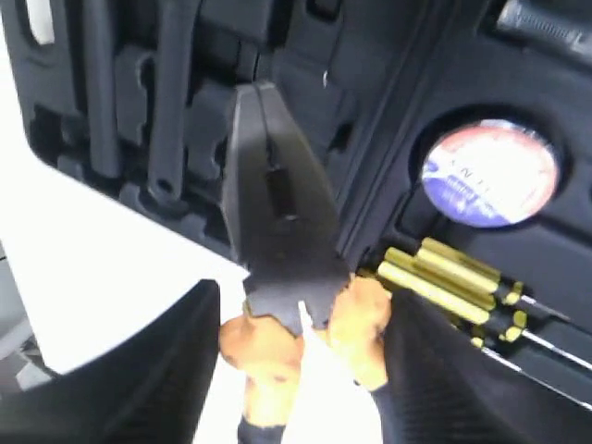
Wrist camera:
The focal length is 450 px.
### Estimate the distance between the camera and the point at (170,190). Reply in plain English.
The point at (170,190) is at a depth of 28 cm.

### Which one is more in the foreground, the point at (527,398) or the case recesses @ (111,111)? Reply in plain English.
Checking the point at (527,398) against the case recesses @ (111,111), the one with less depth is the point at (527,398).

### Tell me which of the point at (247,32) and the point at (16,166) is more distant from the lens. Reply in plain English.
Measured from the camera, the farther of the point at (247,32) and the point at (16,166) is the point at (16,166).

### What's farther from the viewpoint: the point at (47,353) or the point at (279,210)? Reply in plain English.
Of the point at (47,353) and the point at (279,210), the more remote from the camera is the point at (47,353).

